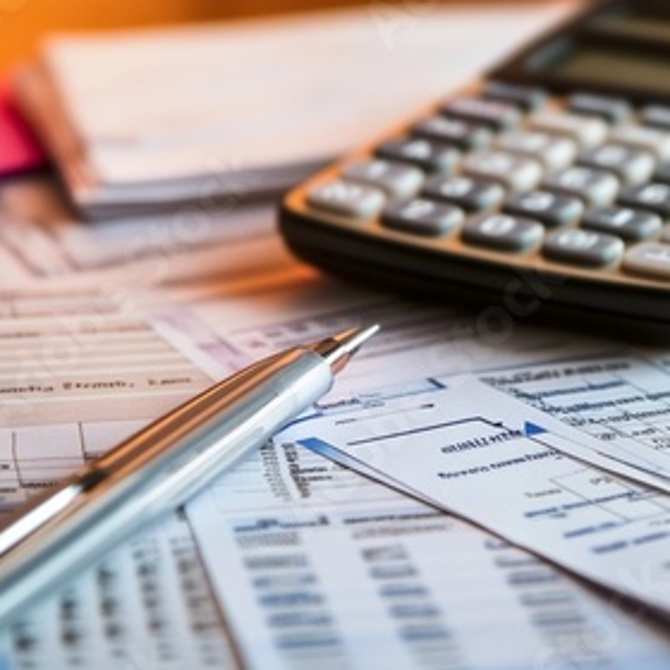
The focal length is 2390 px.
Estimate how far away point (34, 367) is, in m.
0.346
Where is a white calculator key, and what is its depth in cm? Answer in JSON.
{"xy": [666, 262], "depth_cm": 34.8}
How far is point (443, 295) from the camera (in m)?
0.362
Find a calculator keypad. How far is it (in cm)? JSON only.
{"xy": [575, 183], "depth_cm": 37.3}
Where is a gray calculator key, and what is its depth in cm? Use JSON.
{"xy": [503, 233], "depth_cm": 35.9}
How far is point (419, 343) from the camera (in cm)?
35.7
